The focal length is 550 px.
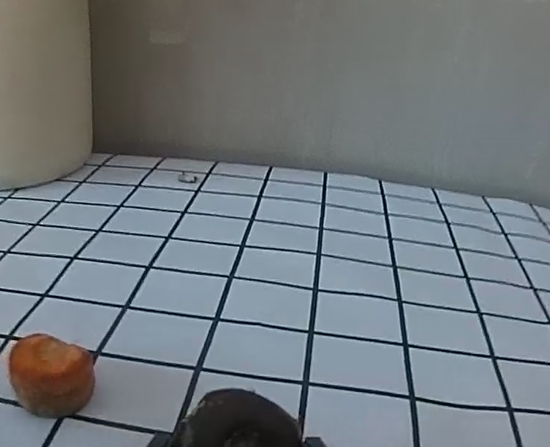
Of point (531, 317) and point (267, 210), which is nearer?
point (531, 317)

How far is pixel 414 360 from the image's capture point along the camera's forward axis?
253 mm

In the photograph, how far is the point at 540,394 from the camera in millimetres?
236

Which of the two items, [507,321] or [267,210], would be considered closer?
[507,321]

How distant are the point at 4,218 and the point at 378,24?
33.1cm

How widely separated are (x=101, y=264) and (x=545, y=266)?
298 millimetres

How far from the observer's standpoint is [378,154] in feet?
1.60

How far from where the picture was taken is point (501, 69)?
0.44 meters

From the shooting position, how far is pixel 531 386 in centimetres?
24.2

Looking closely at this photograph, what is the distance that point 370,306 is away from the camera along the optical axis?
0.965 ft

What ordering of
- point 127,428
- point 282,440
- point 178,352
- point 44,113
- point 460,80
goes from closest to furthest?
point 282,440 < point 127,428 < point 178,352 < point 44,113 < point 460,80

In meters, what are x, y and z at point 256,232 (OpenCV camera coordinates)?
(-0.012, 0.006, 0.362)

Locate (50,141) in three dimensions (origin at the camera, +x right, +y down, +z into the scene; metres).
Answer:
(-0.173, -0.069, 0.407)

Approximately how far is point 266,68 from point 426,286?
0.804 feet

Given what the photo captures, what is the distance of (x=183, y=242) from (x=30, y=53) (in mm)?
190

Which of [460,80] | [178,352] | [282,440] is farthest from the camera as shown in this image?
[460,80]

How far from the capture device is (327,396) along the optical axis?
22.6cm

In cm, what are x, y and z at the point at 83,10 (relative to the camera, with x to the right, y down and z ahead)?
(-14.7, -17.5, 40.1)

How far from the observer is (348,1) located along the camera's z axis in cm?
43.9

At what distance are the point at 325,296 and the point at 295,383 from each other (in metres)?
0.07

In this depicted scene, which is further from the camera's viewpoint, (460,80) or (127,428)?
(460,80)

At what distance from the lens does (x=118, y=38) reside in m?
0.47

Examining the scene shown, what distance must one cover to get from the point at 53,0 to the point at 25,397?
30.3 cm
